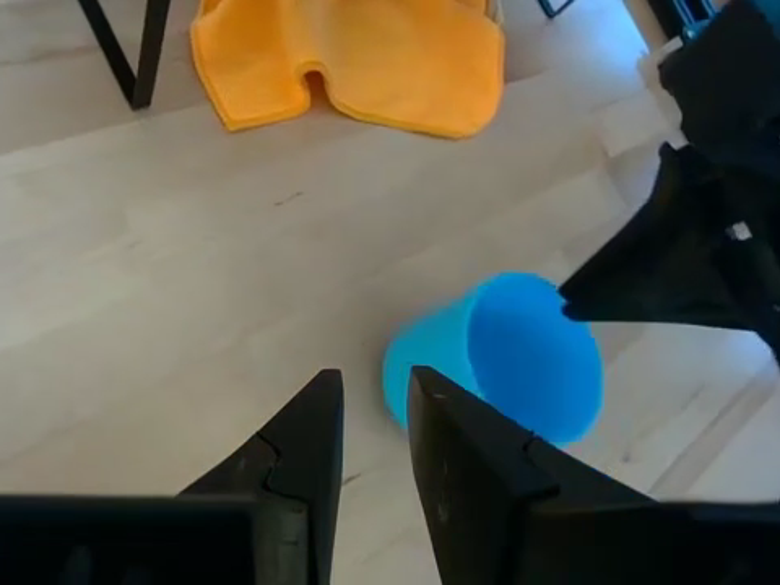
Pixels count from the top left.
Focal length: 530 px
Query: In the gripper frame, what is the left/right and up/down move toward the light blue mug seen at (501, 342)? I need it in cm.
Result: 9.6 centimeters to the right, 7.0 centimeters down
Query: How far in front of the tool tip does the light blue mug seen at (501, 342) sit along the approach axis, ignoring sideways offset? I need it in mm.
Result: 176 millimeters
